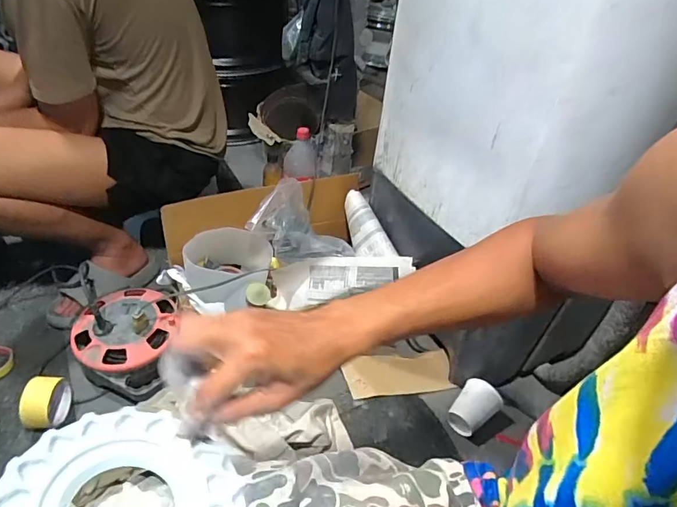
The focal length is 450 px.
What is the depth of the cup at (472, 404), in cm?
85.4
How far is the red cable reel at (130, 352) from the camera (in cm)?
89.8
